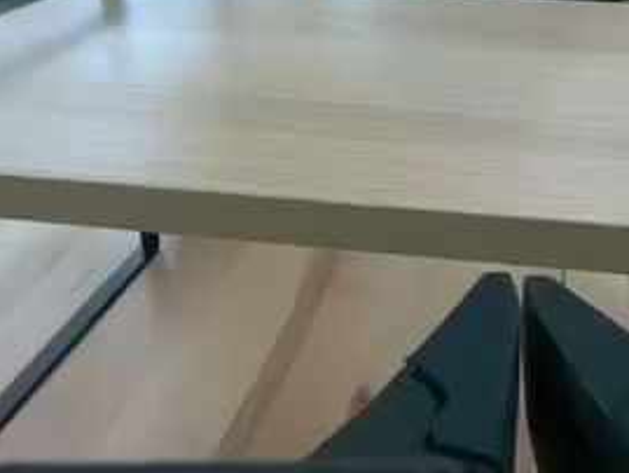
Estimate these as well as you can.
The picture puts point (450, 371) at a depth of 74 mm.
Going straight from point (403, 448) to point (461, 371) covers 16 mm.
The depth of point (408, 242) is 179 mm.
